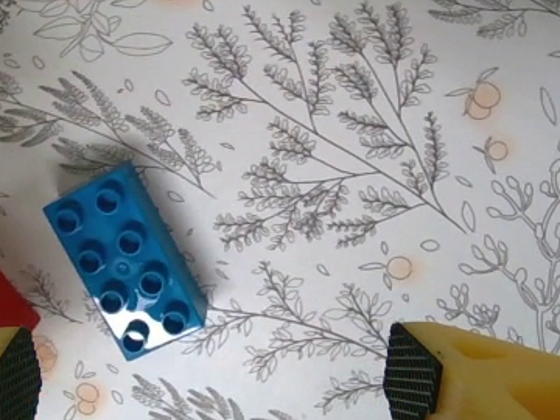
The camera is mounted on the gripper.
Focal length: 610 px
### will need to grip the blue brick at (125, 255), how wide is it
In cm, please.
I'd put it at 3.5 cm.

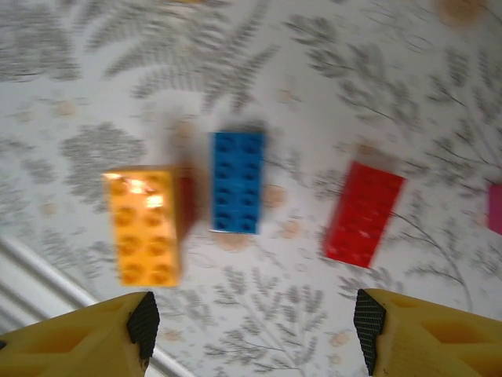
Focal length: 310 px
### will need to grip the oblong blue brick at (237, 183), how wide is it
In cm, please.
I'd put it at 3.2 cm.

